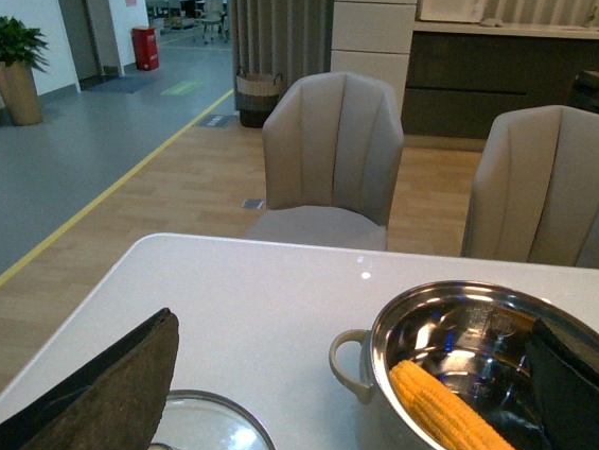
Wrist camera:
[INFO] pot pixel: x=382, y=445
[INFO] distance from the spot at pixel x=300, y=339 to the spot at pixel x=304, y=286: 12.7 cm
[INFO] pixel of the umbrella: Not in view
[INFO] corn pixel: x=456, y=421
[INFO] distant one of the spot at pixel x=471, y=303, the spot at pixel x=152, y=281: The spot at pixel x=152, y=281
